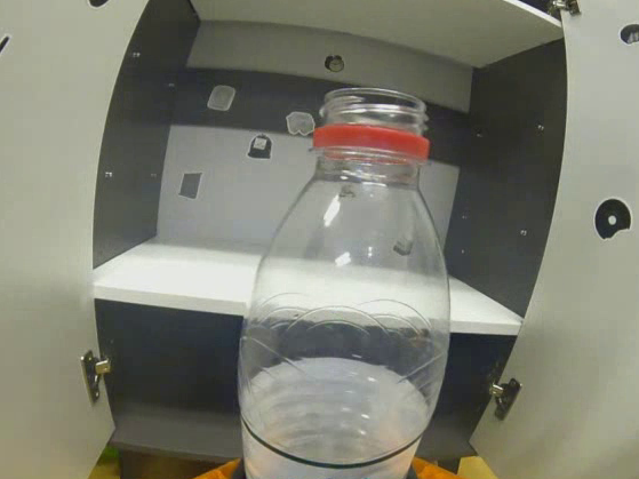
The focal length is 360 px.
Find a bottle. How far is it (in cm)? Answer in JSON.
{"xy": [342, 353], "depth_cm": 8.6}
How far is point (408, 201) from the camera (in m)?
0.092
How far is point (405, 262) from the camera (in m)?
0.089
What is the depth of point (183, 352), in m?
0.504
